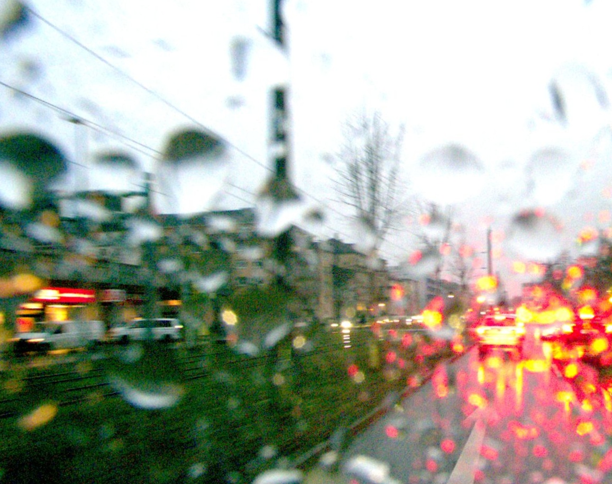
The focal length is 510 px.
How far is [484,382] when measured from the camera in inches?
682

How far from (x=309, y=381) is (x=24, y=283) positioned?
3683 centimetres

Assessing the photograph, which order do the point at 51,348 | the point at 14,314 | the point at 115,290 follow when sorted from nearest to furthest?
the point at 51,348
the point at 14,314
the point at 115,290

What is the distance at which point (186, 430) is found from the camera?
21.8ft

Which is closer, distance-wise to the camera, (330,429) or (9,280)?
(330,429)

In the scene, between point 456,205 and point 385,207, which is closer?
point 385,207

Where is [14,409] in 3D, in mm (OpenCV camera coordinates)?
(-4426, 2695, 9450)

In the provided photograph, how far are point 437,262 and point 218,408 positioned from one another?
15.8 metres

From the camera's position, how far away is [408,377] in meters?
10.9

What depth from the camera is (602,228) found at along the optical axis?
21.3m

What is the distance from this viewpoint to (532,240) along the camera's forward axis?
63411mm

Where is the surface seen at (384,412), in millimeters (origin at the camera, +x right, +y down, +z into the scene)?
(1170, 2497, 7432)

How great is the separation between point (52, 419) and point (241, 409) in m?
2.59

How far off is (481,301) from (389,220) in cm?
3752

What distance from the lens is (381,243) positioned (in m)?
13.0

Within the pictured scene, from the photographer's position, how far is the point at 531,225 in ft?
208

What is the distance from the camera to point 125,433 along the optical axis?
23.1 ft

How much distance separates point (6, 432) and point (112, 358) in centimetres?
1524

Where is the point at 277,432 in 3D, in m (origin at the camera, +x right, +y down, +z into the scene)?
(-0.31, 2.24, 6.21)

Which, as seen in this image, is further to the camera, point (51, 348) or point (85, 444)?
point (51, 348)

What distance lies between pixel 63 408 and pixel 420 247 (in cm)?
1638

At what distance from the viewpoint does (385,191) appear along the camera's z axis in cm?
1217

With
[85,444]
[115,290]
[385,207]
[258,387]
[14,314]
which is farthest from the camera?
[115,290]
